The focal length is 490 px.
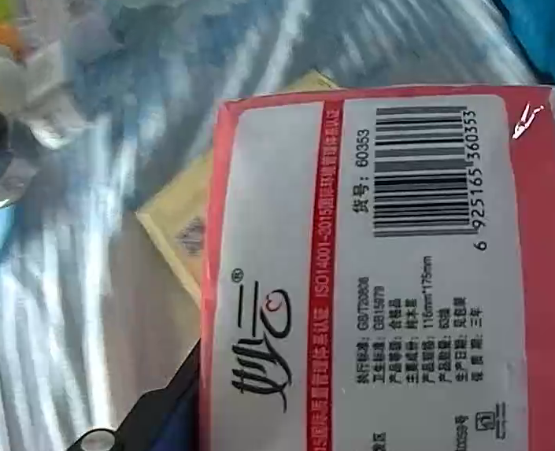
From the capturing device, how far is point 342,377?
0.086 meters

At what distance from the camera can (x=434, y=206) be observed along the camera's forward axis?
0.090m

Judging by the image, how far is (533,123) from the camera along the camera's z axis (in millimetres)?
90

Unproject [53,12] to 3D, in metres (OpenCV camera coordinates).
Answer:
(-0.158, -0.137, 0.280)

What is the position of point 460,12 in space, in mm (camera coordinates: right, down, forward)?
(88, -109, 215)

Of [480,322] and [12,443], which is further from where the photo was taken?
[12,443]

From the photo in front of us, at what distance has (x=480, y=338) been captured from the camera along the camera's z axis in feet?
0.264

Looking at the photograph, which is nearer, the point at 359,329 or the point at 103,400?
the point at 359,329

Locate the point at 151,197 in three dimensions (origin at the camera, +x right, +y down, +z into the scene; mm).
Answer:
(-56, -12, 210)

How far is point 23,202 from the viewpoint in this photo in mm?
240

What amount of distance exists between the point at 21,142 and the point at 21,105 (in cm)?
3.2

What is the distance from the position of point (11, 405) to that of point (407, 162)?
0.666 feet

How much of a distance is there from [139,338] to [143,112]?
0.118 meters

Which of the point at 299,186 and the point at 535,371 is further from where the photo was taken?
the point at 299,186

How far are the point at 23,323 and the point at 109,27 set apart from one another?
0.180 m

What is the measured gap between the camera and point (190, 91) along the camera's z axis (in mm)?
239

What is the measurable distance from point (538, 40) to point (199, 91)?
0.162 m

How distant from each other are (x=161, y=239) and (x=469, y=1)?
0.187m

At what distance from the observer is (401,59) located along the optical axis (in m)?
0.211

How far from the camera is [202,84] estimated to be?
0.239 m

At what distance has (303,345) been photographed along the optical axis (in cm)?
8.9

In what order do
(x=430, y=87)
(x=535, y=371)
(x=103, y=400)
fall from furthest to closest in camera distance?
(x=103, y=400)
(x=430, y=87)
(x=535, y=371)

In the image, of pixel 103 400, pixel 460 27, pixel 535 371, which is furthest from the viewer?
pixel 460 27
